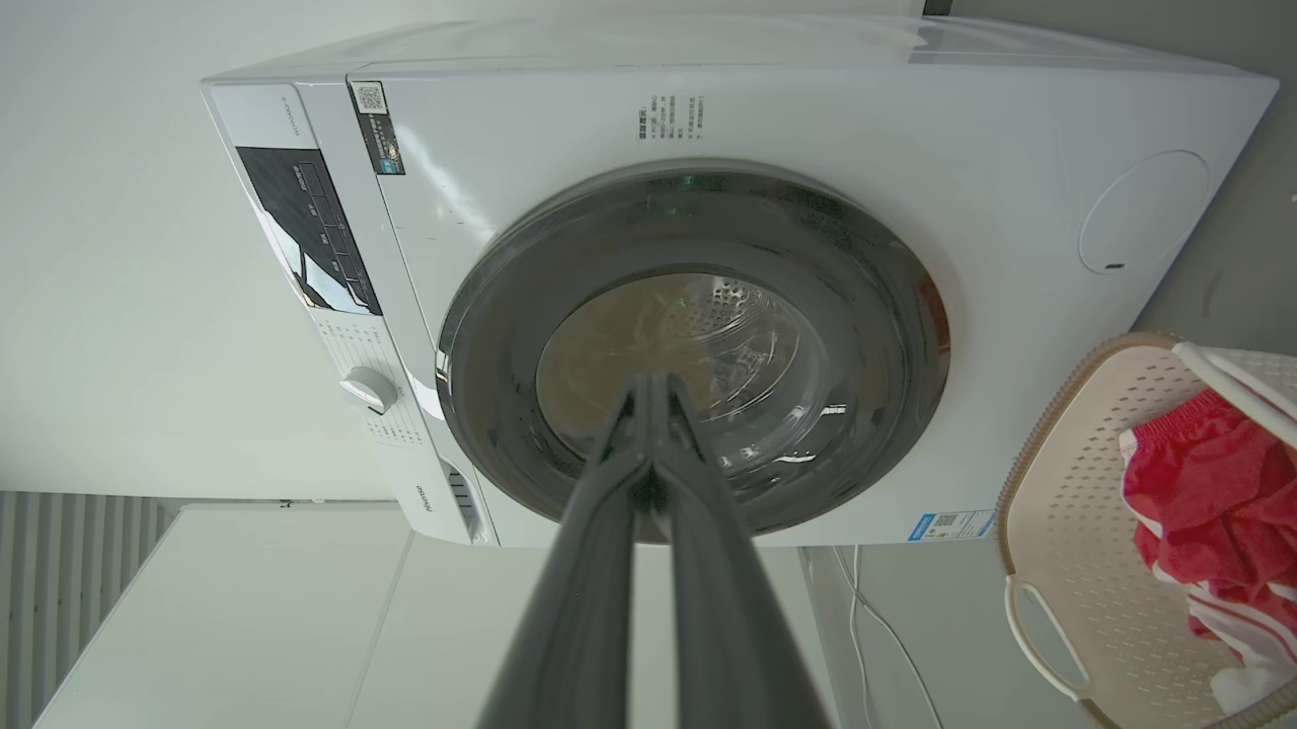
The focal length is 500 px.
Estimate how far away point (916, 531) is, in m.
0.699
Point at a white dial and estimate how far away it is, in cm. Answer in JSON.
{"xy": [371, 393], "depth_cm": 51.5}
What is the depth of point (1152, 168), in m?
0.384
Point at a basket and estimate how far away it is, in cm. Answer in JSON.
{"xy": [1065, 519], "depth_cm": 50.4}
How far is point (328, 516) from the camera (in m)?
1.332
